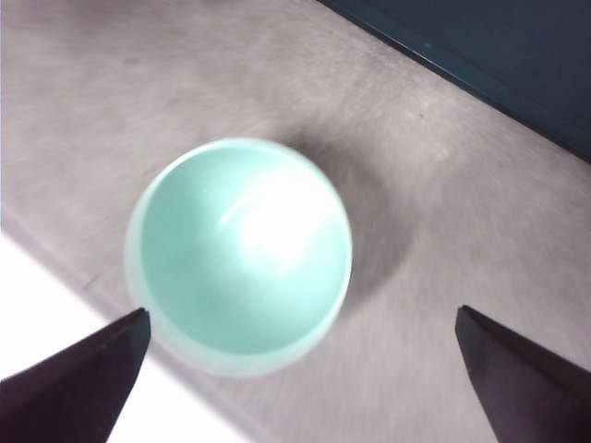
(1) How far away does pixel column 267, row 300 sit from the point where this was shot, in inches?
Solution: ~9.7 in
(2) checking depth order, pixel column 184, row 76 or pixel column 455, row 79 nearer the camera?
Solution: Pixel column 455, row 79
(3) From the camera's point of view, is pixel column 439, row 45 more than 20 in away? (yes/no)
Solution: No
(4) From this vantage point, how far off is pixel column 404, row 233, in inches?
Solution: ~9.8 in
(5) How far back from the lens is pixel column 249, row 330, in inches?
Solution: ~8.8 in
